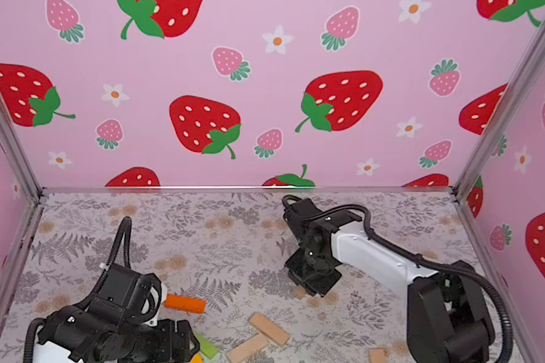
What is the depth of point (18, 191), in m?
1.20
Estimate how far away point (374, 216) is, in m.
1.18
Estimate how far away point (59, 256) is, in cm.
109.8
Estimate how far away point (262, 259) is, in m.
1.09
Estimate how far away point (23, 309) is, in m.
1.00
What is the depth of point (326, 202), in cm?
120.8
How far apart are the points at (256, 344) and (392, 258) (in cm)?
40.5
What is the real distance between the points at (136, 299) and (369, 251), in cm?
34.3
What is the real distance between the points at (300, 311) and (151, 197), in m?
0.51
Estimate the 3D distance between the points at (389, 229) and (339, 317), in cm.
30.7
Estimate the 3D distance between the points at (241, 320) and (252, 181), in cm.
43.6
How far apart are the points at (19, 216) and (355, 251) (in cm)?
92.8
